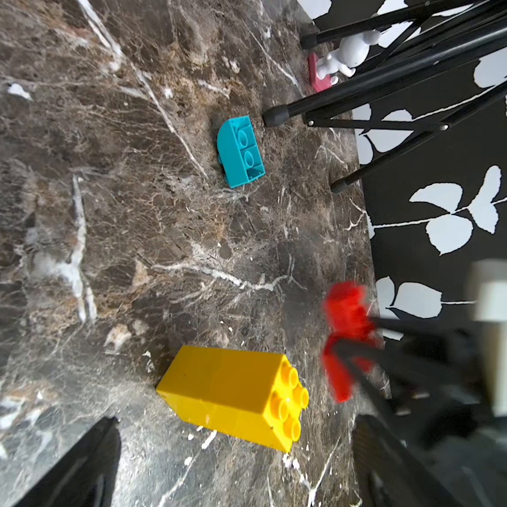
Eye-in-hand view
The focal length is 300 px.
The gap between the jaw tips and the yellow lego brick is about 5.6 cm.
